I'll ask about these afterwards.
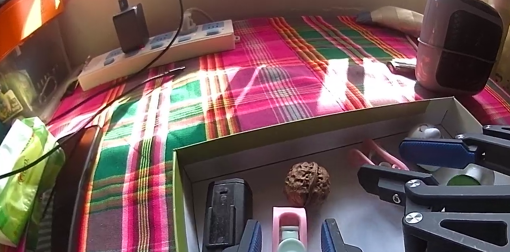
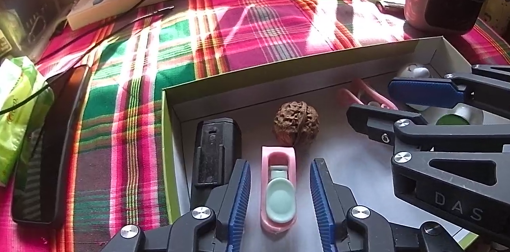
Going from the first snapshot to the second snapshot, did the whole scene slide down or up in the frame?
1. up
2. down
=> 1
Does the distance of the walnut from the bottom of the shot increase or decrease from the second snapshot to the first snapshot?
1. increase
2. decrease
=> 2
